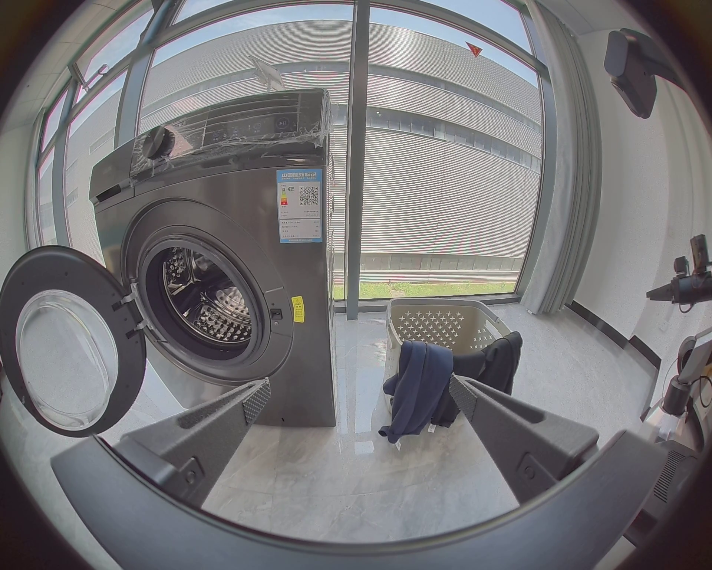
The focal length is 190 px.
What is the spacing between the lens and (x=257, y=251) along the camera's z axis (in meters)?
0.294

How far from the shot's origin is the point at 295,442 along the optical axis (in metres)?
0.493

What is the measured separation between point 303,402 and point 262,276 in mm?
364

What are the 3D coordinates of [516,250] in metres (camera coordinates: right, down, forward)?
(1.312, -0.276, 1.266)

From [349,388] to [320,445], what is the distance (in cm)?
25.0

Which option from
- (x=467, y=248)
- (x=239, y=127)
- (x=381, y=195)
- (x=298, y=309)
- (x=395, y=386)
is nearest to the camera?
(x=239, y=127)

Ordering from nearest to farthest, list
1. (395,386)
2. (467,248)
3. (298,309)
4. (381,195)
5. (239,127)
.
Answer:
(239,127)
(298,309)
(395,386)
(381,195)
(467,248)

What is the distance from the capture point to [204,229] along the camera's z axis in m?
0.272

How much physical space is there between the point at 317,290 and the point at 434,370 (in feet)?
1.069

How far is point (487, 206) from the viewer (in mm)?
1086

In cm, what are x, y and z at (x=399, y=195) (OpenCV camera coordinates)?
(24.7, -50.6, 101.2)

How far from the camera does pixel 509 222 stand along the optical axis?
45.49 inches

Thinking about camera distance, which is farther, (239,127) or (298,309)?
(298,309)

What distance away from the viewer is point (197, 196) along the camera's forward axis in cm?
24.0

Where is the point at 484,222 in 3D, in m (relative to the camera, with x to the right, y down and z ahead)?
(0.885, -0.429, 1.132)

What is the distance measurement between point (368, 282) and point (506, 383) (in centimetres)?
92.5

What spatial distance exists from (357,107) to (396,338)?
0.965m

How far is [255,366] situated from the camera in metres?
0.402

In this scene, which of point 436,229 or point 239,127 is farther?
point 436,229

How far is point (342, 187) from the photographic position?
89.9 centimetres

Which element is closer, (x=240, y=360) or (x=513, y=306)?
(x=240, y=360)

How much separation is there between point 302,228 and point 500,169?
143.9cm

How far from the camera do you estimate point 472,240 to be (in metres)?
1.182
